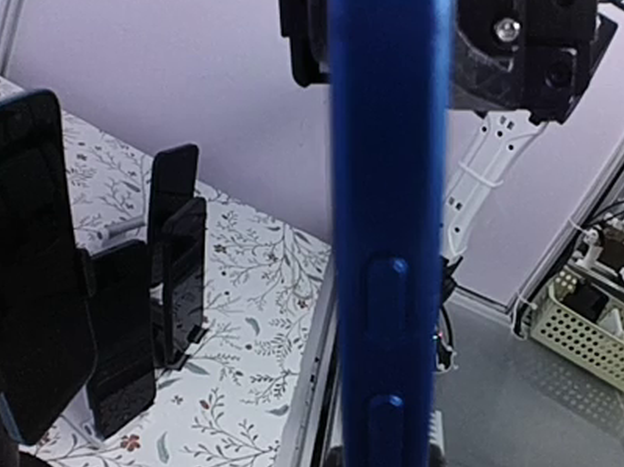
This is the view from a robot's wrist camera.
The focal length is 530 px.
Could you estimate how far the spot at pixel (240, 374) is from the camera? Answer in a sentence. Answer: The image puts the spot at pixel (240, 374) at a depth of 525 millimetres.
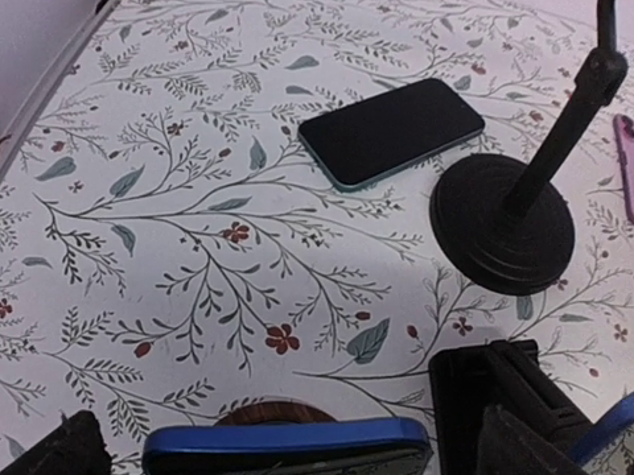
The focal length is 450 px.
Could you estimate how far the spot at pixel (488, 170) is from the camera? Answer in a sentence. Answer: The image puts the spot at pixel (488, 170) at a depth of 314 millimetres.
